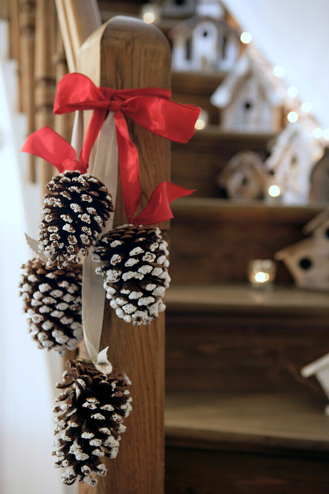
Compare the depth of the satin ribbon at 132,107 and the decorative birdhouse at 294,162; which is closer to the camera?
The satin ribbon
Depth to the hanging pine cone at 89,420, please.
Around 60.9 cm
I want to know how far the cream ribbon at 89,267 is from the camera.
Around 67.5 cm
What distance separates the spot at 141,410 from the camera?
Around 75.3 cm
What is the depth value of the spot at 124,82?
Around 73.2 cm
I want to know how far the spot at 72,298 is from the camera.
Around 68.7 cm
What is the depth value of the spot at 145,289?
Around 61.6 cm
